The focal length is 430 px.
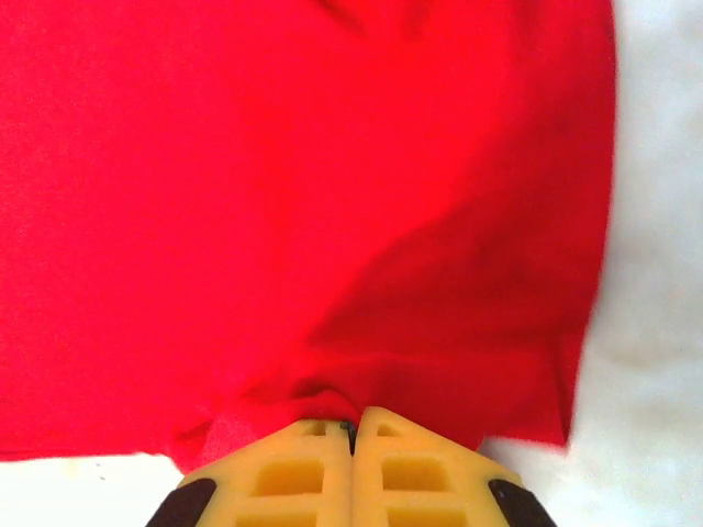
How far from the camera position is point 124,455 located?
0.23m

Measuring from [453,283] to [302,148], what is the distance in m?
0.08

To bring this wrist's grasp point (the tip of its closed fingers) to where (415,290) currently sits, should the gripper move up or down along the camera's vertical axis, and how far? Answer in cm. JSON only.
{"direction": "up", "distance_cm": 2.8}

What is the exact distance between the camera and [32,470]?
291 mm

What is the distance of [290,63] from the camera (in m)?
0.17

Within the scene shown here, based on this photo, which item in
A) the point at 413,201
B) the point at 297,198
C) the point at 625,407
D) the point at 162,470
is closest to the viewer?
the point at 625,407

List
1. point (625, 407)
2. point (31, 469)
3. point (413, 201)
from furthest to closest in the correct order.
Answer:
point (31, 469) > point (413, 201) > point (625, 407)

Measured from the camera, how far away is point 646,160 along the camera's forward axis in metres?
0.12

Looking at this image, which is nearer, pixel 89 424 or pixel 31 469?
pixel 89 424

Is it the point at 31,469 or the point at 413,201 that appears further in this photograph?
the point at 31,469

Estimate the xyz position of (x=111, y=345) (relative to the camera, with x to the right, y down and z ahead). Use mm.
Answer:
(-123, 40, 220)

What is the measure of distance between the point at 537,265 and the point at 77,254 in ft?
0.73

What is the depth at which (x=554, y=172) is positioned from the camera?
5.00 inches

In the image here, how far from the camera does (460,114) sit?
0.14 m

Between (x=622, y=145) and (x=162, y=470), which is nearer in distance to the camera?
(x=622, y=145)

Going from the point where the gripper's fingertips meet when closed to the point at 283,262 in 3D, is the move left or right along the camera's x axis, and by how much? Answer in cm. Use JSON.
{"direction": "left", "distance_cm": 2.8}

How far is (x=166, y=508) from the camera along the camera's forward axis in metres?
0.06

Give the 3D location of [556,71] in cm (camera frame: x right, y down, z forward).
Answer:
(6.1, -5.8, 12.7)

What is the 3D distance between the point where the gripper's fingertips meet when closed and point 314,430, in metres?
0.02

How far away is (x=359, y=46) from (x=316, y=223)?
0.223ft

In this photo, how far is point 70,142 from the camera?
222mm

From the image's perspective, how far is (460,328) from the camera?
0.14m

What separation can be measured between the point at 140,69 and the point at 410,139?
0.14 m

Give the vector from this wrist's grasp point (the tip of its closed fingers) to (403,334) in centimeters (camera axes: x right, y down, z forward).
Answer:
(1.7, -1.3, 5.0)

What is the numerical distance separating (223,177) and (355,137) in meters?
0.07

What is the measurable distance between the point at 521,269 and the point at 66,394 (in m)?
0.24

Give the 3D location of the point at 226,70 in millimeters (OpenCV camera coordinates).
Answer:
(-55, -86, 188)
